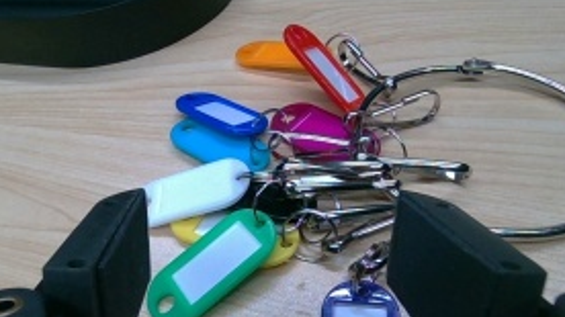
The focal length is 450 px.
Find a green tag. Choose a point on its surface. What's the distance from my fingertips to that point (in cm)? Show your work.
Where the fingertips would meet: at (267, 232), depth: about 11.2 cm
Green tag: at (228, 252), depth: about 13.9 cm
Ahead = object depth - fingertip depth = 13.9 - 11.2 = 2.7 cm
Right of the fingertips: about -1.0 cm
Down from the fingertips: about 0.8 cm
Total distance = sqrt(ahead^2 + right^2 + down^2) = sqrt(2.7^2 + (-1.0)^2 + 0.8^2) = 3.0 cm
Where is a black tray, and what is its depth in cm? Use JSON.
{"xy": [68, 3], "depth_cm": 29.3}
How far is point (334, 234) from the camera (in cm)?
13.7
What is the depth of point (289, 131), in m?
0.173
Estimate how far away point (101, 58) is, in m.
0.235
